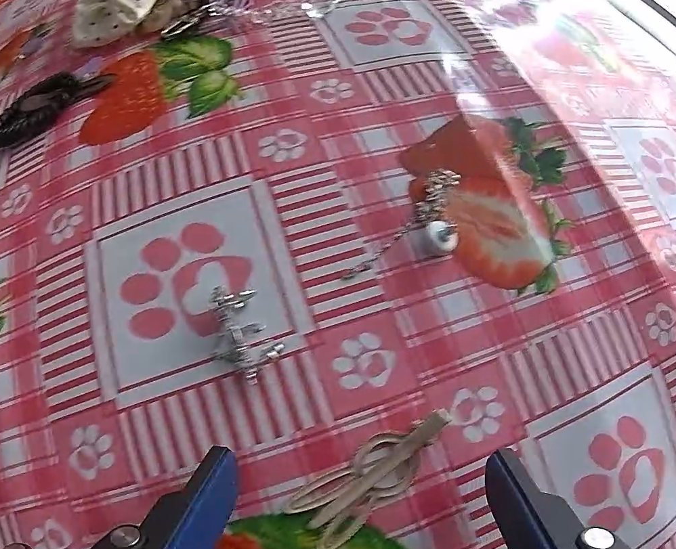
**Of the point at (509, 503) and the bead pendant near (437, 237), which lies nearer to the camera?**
The point at (509, 503), by the look of it.

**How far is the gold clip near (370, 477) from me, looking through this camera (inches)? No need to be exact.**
5 in or so.

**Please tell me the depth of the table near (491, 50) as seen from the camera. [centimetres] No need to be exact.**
22 cm from the camera.

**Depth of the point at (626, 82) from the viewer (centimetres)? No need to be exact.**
I'd say 23 cm.

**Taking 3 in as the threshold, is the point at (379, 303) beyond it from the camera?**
yep

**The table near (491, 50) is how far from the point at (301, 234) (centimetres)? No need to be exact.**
That's roughly 17 cm.

